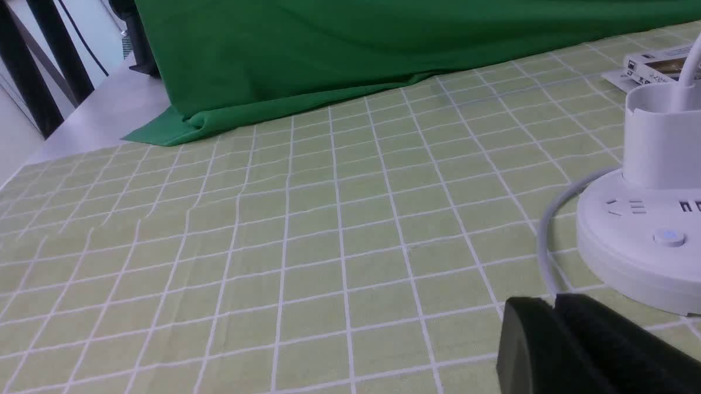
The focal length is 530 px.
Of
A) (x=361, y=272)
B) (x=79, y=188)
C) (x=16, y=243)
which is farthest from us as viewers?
(x=79, y=188)

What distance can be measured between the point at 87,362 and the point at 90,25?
2859mm

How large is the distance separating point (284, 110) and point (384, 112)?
0.463 ft

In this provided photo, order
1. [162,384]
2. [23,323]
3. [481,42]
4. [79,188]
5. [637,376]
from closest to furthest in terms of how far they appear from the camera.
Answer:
[637,376]
[162,384]
[23,323]
[79,188]
[481,42]

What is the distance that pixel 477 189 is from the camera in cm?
44.9

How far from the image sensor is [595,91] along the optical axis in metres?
0.560

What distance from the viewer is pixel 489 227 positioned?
40.2cm

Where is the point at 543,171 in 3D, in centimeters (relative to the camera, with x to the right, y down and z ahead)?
(16.5, -2.1, 45.3)

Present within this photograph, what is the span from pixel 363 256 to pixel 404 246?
32 mm

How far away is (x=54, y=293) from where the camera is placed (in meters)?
0.445

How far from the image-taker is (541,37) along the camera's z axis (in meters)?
0.677

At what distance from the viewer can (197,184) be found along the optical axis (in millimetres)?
568

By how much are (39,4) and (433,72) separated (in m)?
1.035

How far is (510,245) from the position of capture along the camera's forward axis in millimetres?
380

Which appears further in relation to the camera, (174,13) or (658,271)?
(174,13)

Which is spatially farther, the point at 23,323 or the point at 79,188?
the point at 79,188

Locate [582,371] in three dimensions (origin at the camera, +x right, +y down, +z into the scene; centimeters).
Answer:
(3.9, 3.0, 8.9)

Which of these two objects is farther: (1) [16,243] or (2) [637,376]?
(1) [16,243]

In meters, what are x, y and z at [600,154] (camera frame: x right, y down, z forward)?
(0.215, -0.036, 0.456)

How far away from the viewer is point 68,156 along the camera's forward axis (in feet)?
2.369

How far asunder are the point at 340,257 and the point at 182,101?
0.415 metres

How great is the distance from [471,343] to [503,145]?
0.247m

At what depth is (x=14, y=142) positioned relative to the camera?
6.751 feet
